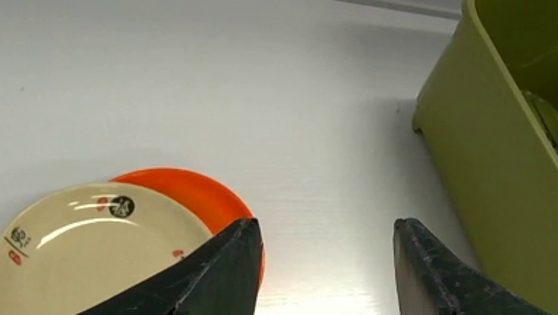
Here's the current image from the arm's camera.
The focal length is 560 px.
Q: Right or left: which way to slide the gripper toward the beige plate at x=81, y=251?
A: Left.
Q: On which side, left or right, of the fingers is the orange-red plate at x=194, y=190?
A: Left.
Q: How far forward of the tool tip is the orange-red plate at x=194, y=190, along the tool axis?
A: 179 mm.
